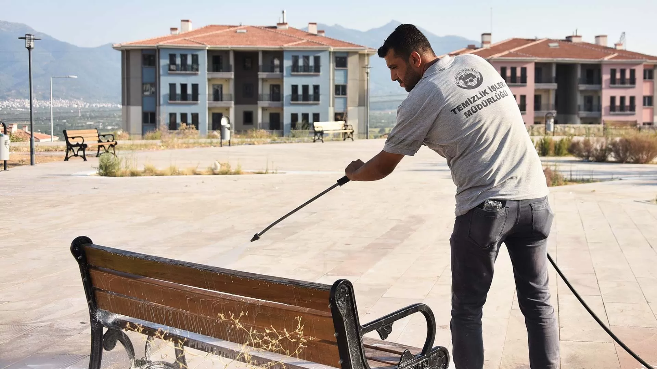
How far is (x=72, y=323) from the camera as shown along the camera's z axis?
499 cm

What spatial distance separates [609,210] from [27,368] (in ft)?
28.6

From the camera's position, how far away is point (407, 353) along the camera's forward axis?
9.82 feet

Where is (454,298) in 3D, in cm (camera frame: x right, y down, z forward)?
(59, 53, 340)

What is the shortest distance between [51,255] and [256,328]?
504cm

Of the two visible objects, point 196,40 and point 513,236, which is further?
point 196,40

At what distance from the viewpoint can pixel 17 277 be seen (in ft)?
20.8

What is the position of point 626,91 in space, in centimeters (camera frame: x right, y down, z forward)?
(3169, -997, 7738)

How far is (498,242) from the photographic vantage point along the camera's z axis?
3.28 m

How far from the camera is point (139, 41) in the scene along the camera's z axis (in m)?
66.8

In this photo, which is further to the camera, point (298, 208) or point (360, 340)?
point (298, 208)

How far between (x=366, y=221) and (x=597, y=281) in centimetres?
387

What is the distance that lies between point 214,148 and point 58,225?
20572 millimetres

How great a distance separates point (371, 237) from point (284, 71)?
6106cm

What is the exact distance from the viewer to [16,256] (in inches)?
284

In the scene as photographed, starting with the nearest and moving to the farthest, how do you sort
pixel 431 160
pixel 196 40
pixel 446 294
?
pixel 446 294 → pixel 431 160 → pixel 196 40

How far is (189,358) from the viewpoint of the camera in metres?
4.28

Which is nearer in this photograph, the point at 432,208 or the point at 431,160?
the point at 432,208

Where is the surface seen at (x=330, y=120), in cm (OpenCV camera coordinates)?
(15, -610, 6875)

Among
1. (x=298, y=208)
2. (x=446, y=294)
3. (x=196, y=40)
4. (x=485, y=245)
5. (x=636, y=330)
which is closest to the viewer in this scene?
(x=485, y=245)

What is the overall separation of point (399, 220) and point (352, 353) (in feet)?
23.3

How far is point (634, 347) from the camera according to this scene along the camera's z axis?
4496 millimetres

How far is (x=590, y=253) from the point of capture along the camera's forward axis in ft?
24.4
